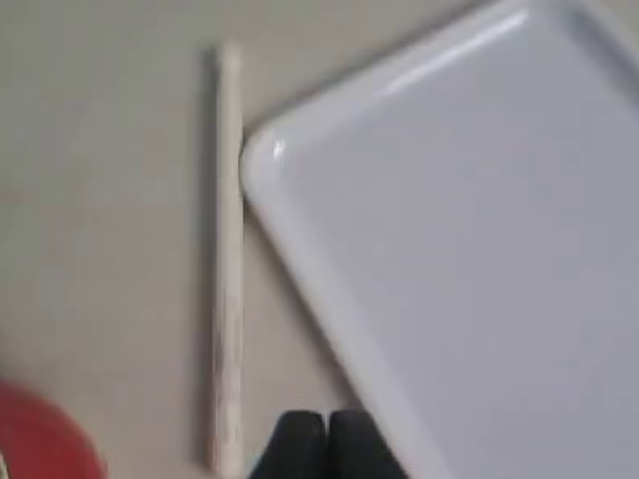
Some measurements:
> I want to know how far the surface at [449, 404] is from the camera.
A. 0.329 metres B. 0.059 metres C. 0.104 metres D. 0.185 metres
A.
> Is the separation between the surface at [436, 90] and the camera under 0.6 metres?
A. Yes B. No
A.
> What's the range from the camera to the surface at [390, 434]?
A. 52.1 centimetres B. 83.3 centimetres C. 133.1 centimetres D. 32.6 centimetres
D.
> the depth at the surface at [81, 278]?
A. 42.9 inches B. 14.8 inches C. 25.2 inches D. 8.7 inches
B.
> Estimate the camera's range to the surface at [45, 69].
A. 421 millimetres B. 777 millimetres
A.
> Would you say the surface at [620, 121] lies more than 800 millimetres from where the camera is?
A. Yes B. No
B.
